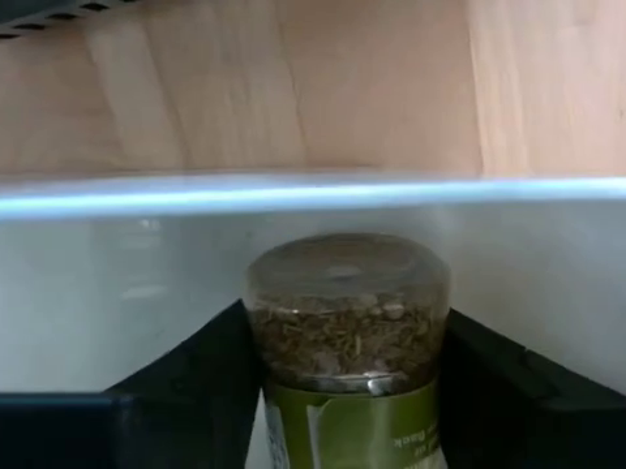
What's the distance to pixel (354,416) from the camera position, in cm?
7.6
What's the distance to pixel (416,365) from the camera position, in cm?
7.7
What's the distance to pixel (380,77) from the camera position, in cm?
10.1
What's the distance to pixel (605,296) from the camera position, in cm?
12.4
